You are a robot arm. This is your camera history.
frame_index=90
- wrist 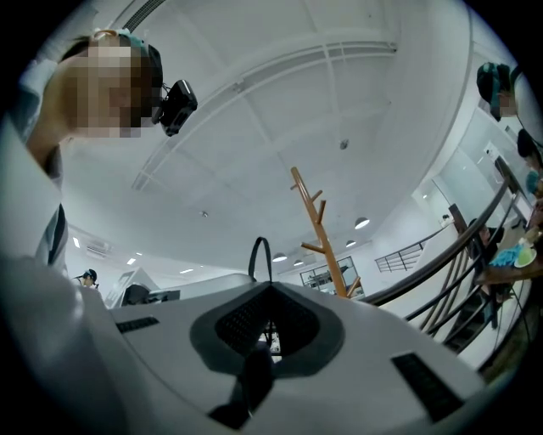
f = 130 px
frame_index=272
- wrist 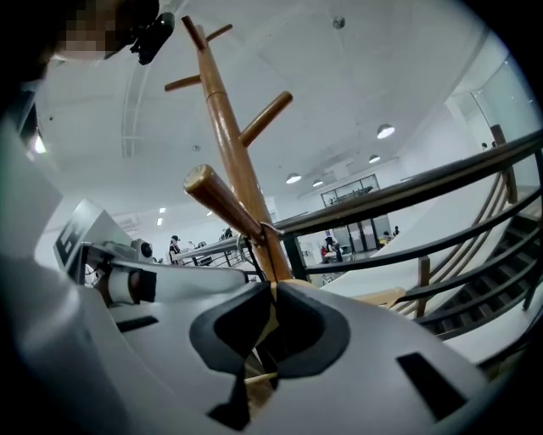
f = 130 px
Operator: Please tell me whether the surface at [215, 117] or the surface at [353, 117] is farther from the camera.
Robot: the surface at [353, 117]
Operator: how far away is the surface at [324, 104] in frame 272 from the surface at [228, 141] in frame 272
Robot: approx. 3.67 m
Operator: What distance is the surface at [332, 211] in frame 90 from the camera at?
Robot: approx. 4.30 m
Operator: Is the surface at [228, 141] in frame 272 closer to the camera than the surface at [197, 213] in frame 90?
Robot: yes
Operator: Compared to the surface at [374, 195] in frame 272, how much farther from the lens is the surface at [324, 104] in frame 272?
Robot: approx. 2.00 m
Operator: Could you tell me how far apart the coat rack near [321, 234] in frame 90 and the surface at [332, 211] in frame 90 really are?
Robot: approx. 4.36 m
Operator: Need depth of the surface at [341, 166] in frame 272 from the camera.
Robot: approx. 4.88 m
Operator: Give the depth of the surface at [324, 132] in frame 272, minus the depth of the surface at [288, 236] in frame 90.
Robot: -1.85 m
